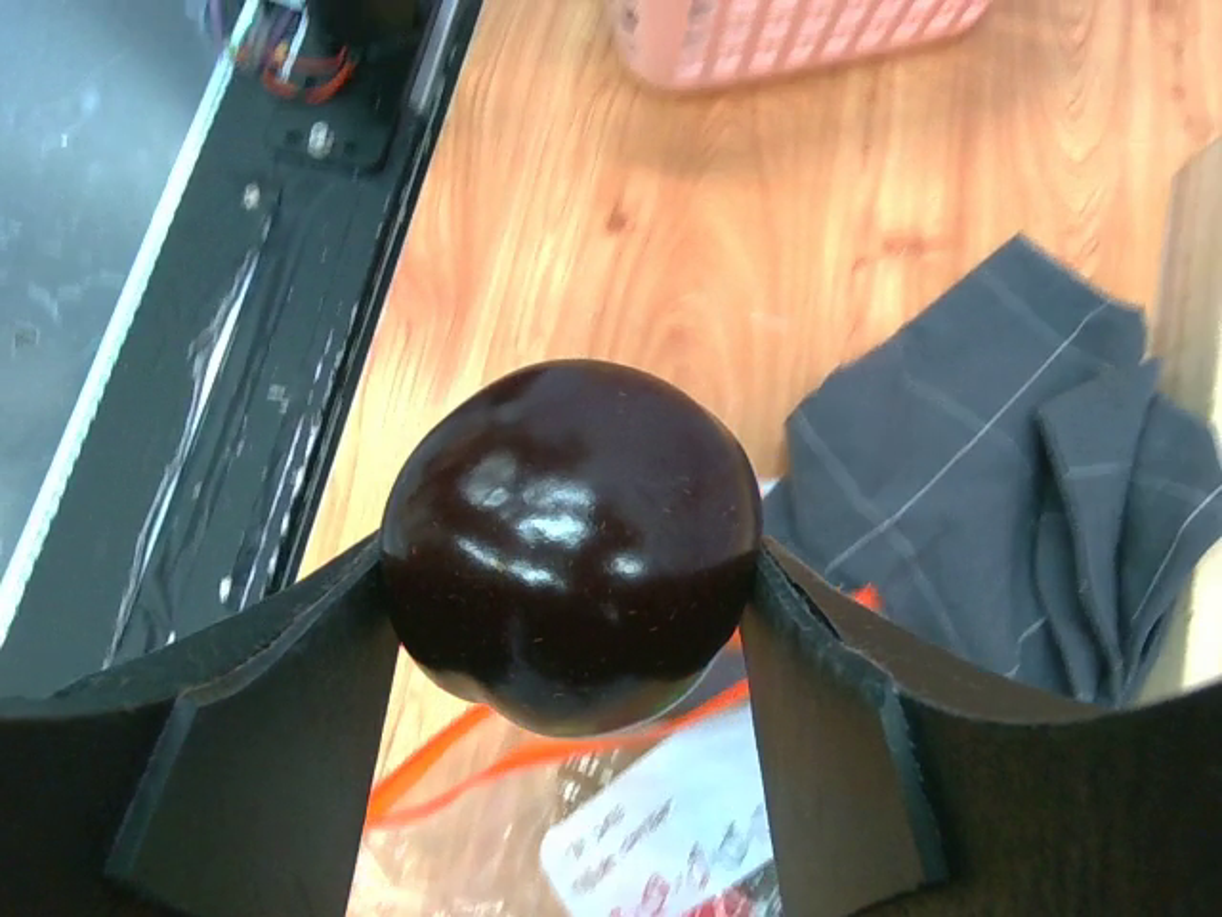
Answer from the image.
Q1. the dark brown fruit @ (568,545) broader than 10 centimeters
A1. nope

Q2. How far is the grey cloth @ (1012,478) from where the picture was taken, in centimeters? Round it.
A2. 36 centimeters

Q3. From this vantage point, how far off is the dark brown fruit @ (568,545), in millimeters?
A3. 107 millimeters

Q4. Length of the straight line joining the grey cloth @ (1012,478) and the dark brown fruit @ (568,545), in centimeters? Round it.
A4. 32 centimeters

